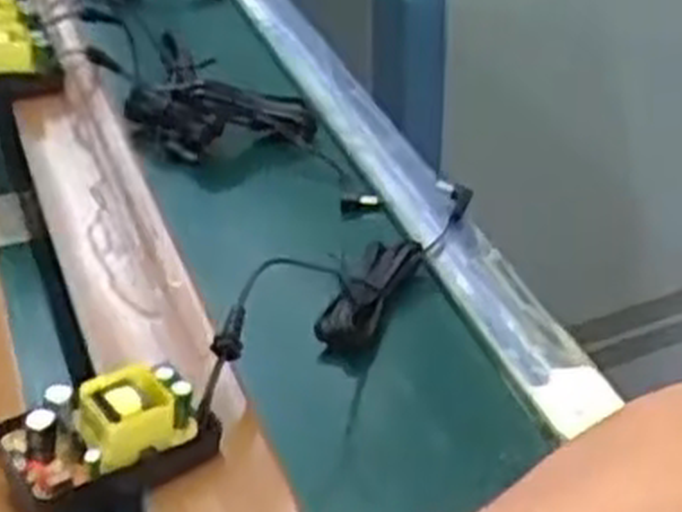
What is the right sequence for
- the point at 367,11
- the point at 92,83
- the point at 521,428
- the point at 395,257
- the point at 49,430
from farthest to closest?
the point at 367,11 > the point at 92,83 > the point at 395,257 > the point at 521,428 > the point at 49,430

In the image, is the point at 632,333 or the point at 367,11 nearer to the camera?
the point at 367,11

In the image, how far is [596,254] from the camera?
140.4 cm

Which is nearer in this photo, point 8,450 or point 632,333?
point 8,450

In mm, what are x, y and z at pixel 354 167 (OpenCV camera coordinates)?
(8, -50, 640)

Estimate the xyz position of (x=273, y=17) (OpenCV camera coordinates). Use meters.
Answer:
(-0.047, -0.167, 0.789)

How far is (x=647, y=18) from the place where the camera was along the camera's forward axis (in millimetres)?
1090

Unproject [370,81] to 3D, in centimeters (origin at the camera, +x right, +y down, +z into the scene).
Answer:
(3.3, -18.9, 122.2)

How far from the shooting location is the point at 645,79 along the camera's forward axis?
3.811 ft

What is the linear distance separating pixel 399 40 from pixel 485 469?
2.434 ft

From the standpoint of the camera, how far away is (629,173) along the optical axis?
4.242 feet

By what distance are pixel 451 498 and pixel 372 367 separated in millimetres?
75

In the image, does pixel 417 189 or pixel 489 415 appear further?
pixel 417 189

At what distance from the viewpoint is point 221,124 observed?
66.1cm

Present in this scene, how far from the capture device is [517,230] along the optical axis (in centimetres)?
134.0

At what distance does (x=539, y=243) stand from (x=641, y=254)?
13.9 centimetres

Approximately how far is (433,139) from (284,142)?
68.8 centimetres

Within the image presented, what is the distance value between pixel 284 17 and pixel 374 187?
0.22 meters

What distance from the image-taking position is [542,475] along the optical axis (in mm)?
351

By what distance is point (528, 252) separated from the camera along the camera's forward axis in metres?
1.39

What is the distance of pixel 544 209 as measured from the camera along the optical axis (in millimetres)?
1322

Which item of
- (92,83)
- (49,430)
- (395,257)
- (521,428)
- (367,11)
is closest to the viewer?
(49,430)

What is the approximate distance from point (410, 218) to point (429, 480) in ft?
0.54
